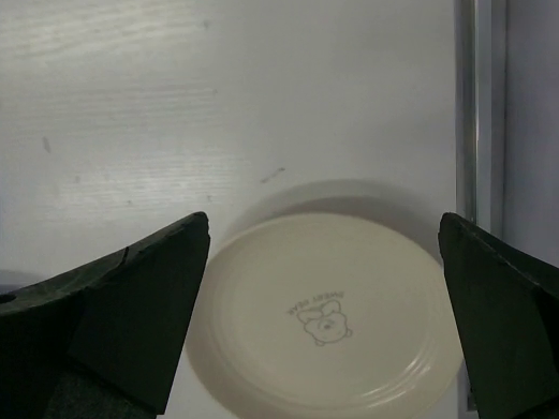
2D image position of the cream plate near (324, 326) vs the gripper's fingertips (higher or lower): lower
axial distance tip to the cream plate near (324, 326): 0.030 m
